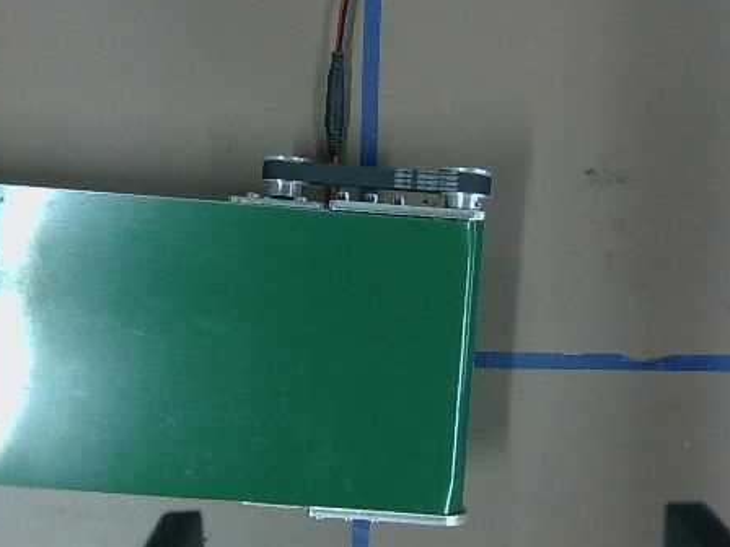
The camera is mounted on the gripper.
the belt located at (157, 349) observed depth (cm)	38.7
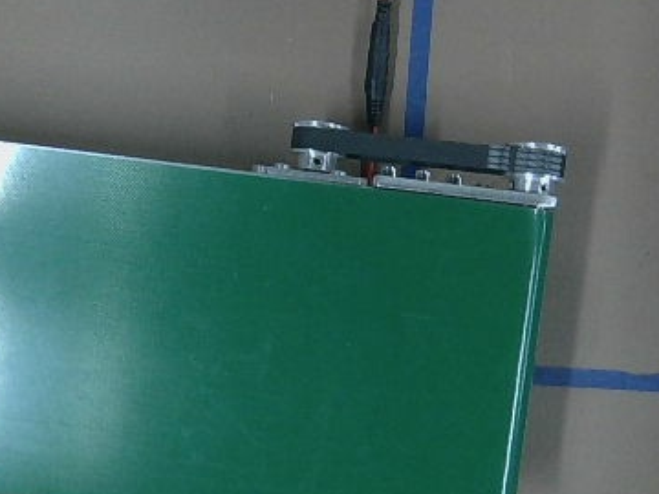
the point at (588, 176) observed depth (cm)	42.9
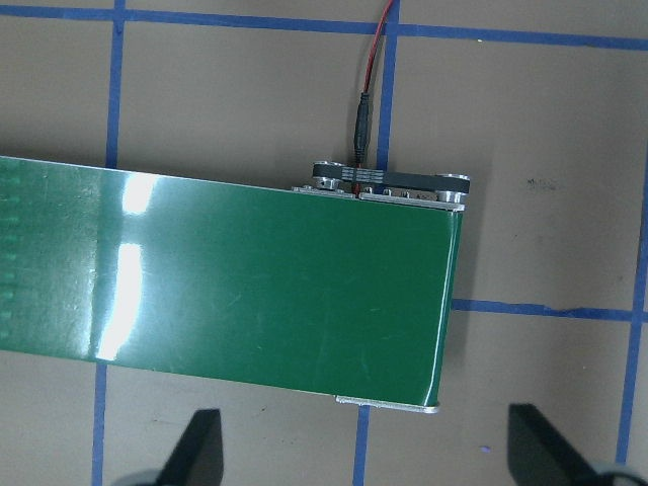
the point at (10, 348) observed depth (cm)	36.7
